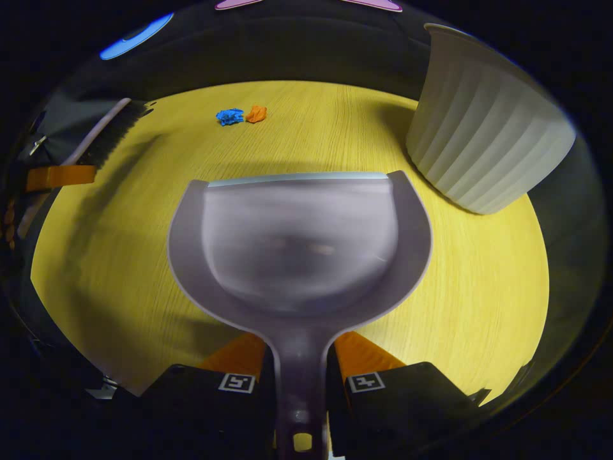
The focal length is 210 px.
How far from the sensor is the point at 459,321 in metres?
0.134

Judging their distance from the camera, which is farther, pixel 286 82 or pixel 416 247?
pixel 286 82

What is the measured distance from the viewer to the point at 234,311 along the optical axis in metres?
0.124

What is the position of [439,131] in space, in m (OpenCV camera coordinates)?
(0.133, -0.110, 0.148)

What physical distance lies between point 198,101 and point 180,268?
1.386ft

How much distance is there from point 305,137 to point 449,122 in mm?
172

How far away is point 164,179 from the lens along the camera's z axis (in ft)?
0.670

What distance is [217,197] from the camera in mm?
179

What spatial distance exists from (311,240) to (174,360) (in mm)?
174

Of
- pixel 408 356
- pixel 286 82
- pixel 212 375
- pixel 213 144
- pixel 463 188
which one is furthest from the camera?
pixel 286 82

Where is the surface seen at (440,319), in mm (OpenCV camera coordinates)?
(122, 89, 137)

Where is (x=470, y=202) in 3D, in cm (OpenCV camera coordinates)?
(18.2, -3.6, 17.0)

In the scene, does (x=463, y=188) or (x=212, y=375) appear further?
(x=463, y=188)

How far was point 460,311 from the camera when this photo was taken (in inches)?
5.47

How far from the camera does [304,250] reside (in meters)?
0.159

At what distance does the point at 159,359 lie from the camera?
0.364 feet

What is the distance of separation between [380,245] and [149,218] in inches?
9.36

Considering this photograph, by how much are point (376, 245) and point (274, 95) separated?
355 mm

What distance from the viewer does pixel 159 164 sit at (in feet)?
0.715

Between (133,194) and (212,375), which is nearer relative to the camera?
(212,375)

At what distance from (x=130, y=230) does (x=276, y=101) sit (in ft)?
1.054

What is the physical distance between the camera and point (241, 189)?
0.178 meters

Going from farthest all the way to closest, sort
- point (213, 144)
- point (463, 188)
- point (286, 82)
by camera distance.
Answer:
point (286, 82), point (213, 144), point (463, 188)
